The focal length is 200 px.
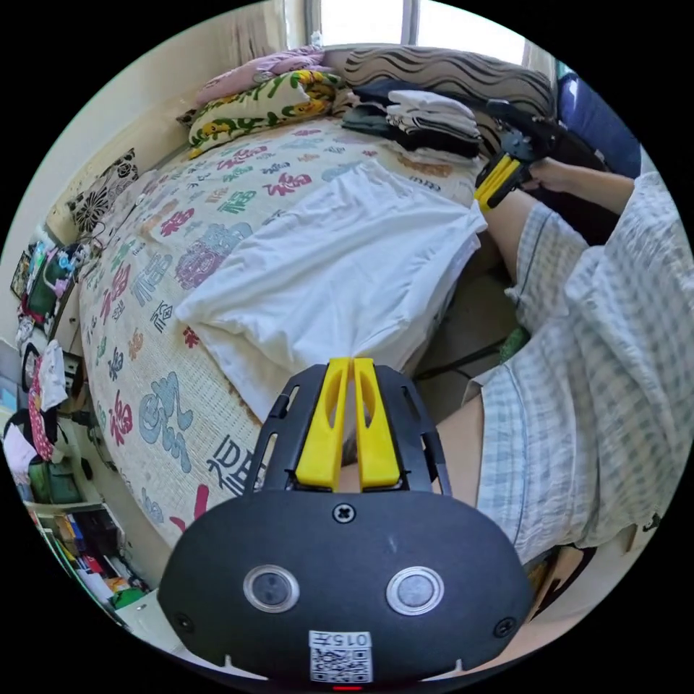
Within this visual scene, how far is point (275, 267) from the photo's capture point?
32.5 centimetres

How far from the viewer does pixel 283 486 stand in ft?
0.184

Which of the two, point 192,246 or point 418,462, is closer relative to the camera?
point 418,462

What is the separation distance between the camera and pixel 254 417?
0.850 feet

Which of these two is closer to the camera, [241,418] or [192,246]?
[241,418]

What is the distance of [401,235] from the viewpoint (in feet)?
1.103

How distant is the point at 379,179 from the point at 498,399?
541mm

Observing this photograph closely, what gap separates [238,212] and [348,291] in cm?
37.1

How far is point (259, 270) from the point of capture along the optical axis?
32.5 centimetres

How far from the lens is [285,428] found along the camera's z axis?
0.076m

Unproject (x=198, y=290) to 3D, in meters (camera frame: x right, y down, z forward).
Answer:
(-0.284, -0.118, 0.304)

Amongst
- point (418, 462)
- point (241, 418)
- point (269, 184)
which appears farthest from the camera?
point (269, 184)

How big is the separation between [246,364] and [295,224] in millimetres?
289

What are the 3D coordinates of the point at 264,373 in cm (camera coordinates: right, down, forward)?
(-12.3, 2.9, 27.5)

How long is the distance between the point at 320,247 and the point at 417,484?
369 millimetres

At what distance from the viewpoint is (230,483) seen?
228mm

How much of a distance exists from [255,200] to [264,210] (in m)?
0.066

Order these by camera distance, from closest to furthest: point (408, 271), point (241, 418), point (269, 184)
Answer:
point (241, 418)
point (408, 271)
point (269, 184)

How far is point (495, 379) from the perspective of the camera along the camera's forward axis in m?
0.228

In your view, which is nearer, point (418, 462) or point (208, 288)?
point (418, 462)

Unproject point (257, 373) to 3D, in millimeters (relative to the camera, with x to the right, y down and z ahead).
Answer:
(-134, 29, 274)

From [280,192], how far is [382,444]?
1.848 ft

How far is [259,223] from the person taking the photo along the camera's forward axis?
358 millimetres
